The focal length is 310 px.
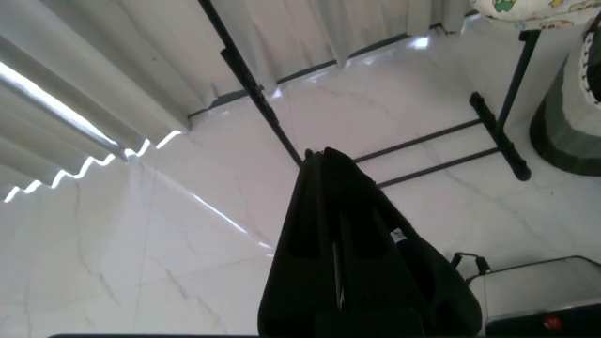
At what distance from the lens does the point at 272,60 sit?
1.525 m

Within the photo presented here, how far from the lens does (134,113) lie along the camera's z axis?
1.558 meters

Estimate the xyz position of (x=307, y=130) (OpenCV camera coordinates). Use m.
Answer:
(0.046, -0.194, 1.424)

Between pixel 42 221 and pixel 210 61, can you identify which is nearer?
pixel 210 61

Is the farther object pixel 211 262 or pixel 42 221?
pixel 42 221

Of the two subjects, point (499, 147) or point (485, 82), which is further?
point (485, 82)

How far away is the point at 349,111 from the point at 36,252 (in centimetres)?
181.3

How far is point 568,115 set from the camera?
745 mm

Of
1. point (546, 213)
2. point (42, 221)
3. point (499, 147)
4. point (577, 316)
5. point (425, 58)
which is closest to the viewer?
point (577, 316)

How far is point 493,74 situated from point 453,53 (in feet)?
0.677

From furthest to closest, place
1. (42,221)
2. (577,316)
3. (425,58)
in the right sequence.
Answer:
1. (42,221)
2. (425,58)
3. (577,316)

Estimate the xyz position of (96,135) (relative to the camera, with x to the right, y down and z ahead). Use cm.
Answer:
(-109.1, -20.0, 162.7)

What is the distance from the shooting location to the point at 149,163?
1666 mm

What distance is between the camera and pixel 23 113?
1.437 meters

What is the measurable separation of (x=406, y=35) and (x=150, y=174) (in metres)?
1.497

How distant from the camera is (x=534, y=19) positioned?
60.6 centimetres

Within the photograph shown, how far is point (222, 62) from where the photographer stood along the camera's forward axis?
1.488 meters

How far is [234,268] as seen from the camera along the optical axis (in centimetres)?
121.0

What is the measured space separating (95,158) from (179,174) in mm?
625

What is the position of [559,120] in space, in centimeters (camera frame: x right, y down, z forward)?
(71.6, -14.3, 81.7)

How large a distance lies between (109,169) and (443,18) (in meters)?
1.930

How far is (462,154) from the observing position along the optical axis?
112.9 centimetres

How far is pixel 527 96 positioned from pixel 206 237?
1.419m
